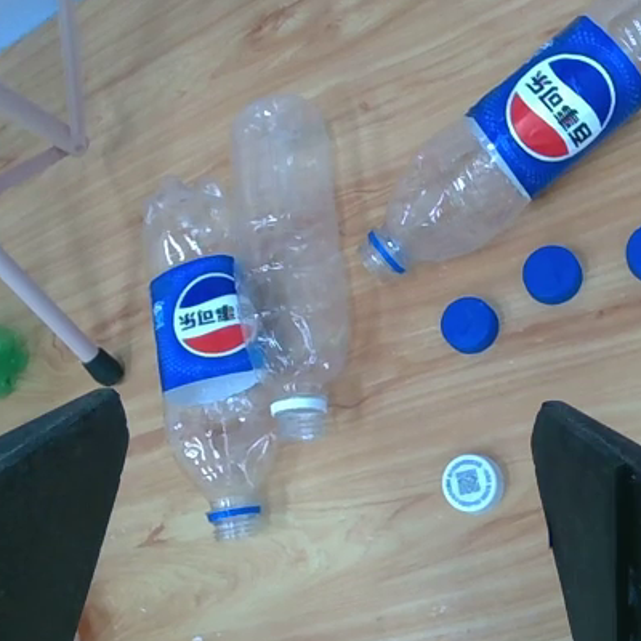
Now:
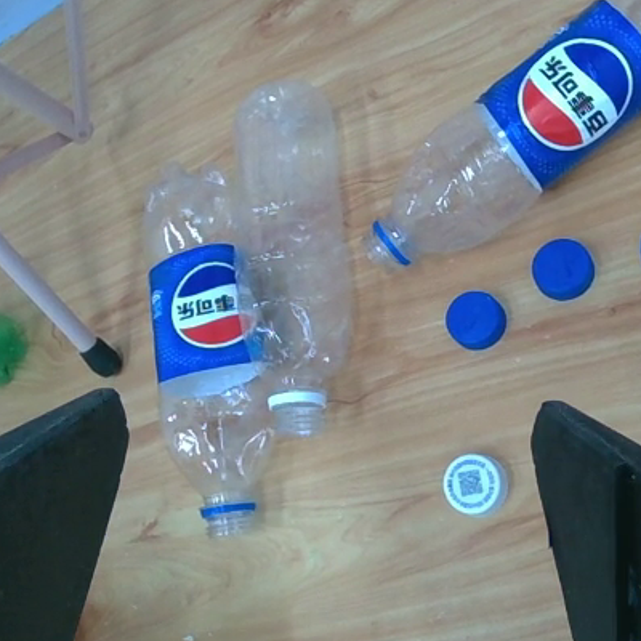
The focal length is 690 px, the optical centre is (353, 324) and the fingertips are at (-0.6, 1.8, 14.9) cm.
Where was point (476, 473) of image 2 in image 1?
[474, 472]
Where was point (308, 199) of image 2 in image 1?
[304, 210]
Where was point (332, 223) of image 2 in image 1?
[328, 232]
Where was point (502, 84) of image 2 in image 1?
[490, 98]
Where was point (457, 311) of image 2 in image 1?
[451, 316]
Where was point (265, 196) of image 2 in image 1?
[262, 208]
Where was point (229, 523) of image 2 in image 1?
[236, 526]
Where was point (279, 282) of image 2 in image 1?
[278, 292]
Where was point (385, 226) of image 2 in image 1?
[380, 236]
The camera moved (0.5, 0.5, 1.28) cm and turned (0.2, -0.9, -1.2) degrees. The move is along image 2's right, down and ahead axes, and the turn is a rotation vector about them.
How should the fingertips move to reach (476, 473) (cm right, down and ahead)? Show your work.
In image 1: (474, 472)
Lens distortion: small
With the camera's turn undone = (474, 472) rotated by (-0.2, 0.9, 1.2) degrees = (482, 478)
Disparity in x = 482 − 476 = 6 px, too small to triangulate
Depth ≈ 33.5 cm
Right of the camera = (x − centre x) × depth / focal length = (476 − 353) × 33.5 / 690 = 6.0 cm
Down from the camera = (y − centre y) × depth / focal length = (473 − 324) × 33.5 / 690 = 7.2 cm
From the fingertips = (right, down, depth) − fingertips = (6.0, 7.2, 33.5) − (-0.6, 1.8, 14.9) = (6.6, 5.4, 18.6) cm
Between the fingers? no
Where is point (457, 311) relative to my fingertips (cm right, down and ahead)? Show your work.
In image 1: (451, 316)
Lens distortion: small, but the shift is too small to rely on once the turn is undone
Depth ≈ 36.6 cm
Right of the camera = (x − centre x) × depth / focal length = (457 − 353) × 36.6 / 690 = 5.5 cm
Down from the camera = (y − centre y) × depth / focal length = (311 − 324) × 36.6 / 690 = -0.7 cm
From the fingertips = (right, down, depth) − fingertips = (5.5, -0.7, 36.6) − (-0.6, 1.8, 14.9) = (6.1, -2.5, 21.7) cm
Between the fingers? no
